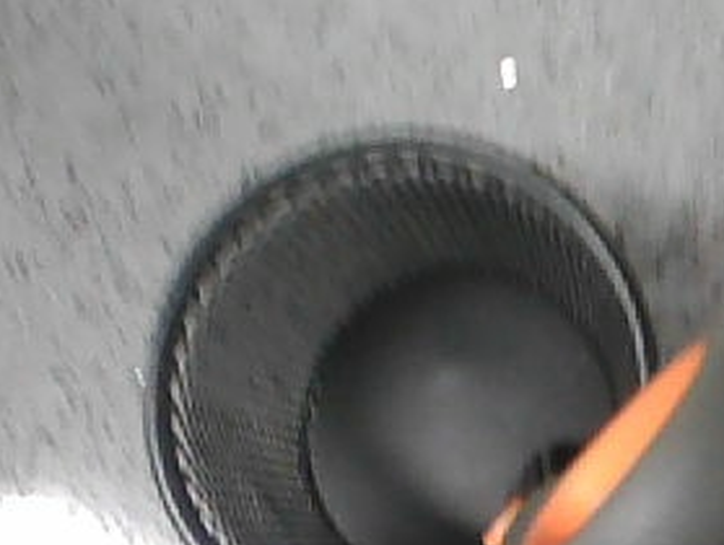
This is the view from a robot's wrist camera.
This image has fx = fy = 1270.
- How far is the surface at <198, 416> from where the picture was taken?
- 23.5 centimeters.
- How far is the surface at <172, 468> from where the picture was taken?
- 22.2 centimeters.
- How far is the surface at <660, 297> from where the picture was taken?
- 30.3 centimeters.
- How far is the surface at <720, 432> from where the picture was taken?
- 9.4 centimeters.
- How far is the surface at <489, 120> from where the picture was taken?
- 32.1 centimeters.
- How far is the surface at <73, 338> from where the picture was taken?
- 33.3 centimeters.
